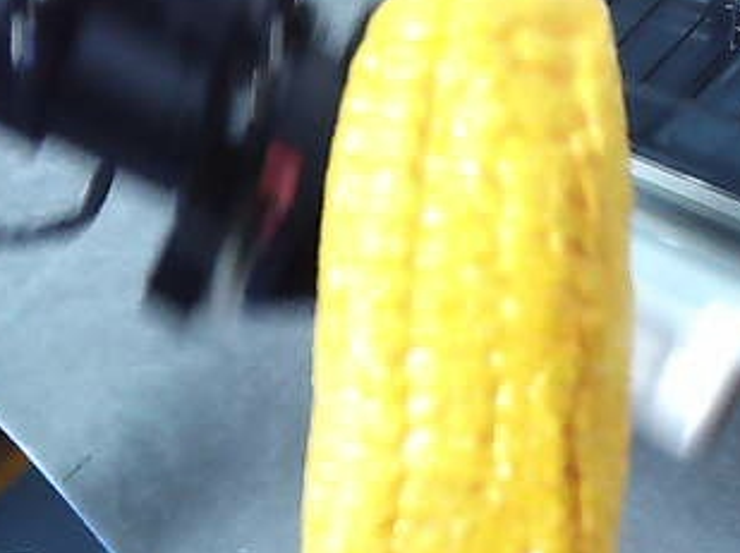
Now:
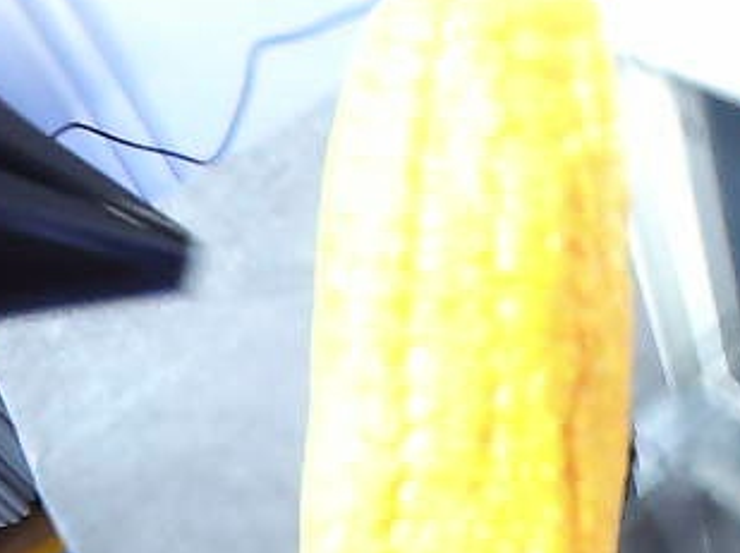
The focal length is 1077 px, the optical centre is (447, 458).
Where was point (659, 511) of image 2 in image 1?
hidden
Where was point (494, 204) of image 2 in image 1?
moved
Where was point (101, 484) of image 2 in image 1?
[24, 366]
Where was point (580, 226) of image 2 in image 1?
moved
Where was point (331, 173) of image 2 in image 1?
moved
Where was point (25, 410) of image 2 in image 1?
out of view
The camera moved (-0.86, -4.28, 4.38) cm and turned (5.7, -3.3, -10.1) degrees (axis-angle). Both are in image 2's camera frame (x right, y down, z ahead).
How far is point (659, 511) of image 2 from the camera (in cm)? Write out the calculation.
Match in image 1: hidden, so can't triangulate
Depth ≈ 45.6 cm
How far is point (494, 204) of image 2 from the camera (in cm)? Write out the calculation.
Match in image 1: it moved, so can't triangulate
Depth ≈ 10.2 cm
